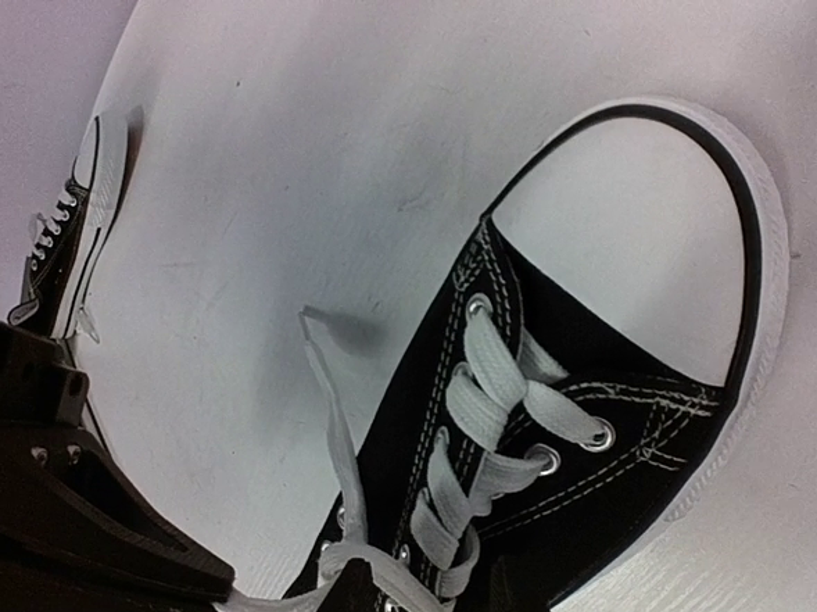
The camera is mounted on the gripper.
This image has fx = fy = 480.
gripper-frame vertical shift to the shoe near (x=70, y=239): 15 millimetres up.
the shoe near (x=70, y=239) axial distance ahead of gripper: 268 millimetres.
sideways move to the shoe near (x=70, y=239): 317 millimetres left.
